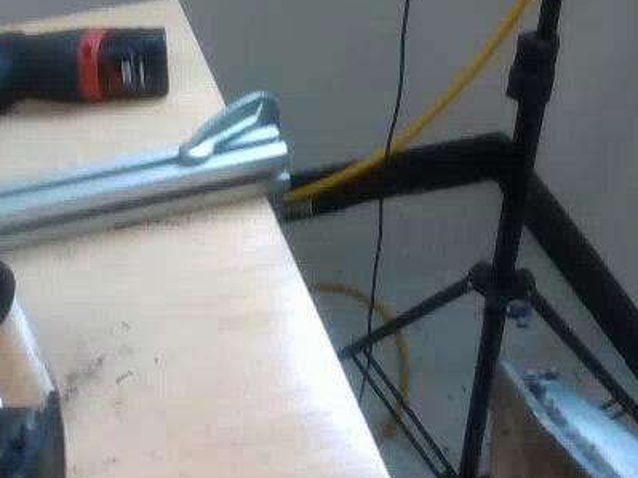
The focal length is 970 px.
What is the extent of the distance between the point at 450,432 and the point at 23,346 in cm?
103.0

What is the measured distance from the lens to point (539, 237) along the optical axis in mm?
1694

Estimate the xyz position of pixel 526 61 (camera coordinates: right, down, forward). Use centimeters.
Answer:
(17.6, -15.1, 85.1)

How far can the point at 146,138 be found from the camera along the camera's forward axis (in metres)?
0.642

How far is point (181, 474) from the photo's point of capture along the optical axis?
45.0 centimetres

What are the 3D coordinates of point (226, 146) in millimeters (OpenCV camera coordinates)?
(-56, -56, 587)

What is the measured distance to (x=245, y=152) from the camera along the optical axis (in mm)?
583

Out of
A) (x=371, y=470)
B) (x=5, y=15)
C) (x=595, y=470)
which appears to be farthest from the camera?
(x=5, y=15)

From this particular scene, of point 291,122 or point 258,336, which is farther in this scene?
point 291,122

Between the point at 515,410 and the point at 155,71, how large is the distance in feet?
1.913

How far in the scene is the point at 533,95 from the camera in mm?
856

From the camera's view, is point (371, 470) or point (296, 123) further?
point (296, 123)

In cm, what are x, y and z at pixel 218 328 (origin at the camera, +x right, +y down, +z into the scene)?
(-5.4, 4.8, 52.2)

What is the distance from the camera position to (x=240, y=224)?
58.6 centimetres

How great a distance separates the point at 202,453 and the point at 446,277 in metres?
1.205

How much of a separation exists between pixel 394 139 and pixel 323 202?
19.0 cm

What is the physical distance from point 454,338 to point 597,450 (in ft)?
4.739

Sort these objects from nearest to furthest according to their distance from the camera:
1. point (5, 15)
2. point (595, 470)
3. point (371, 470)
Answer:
point (595, 470) → point (371, 470) → point (5, 15)

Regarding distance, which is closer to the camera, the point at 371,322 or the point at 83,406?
the point at 83,406

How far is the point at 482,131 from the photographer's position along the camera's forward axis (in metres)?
1.691

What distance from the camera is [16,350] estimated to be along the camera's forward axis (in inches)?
16.65

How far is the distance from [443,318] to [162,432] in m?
1.120

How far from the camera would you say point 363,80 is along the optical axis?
1529 millimetres
